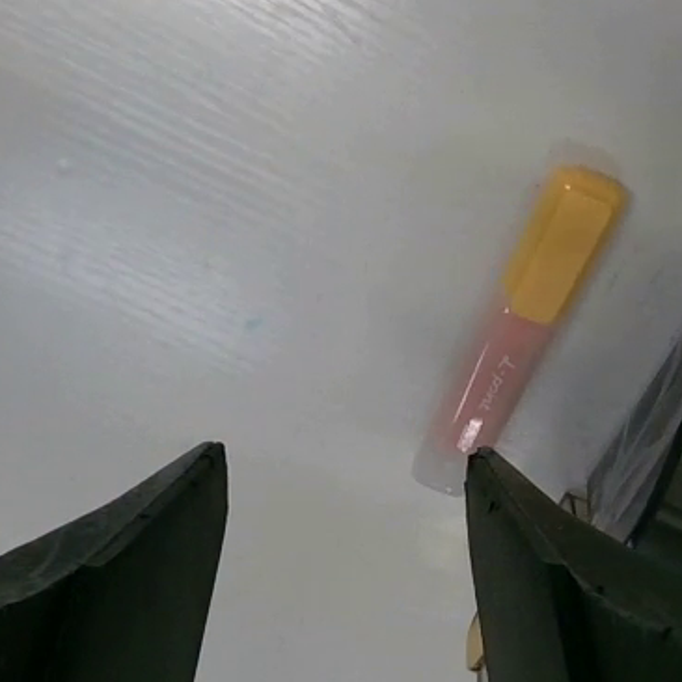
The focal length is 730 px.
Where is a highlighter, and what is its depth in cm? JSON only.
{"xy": [582, 204], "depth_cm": 20.8}
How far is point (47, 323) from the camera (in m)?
0.263
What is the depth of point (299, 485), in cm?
28.1
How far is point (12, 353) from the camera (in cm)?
27.0
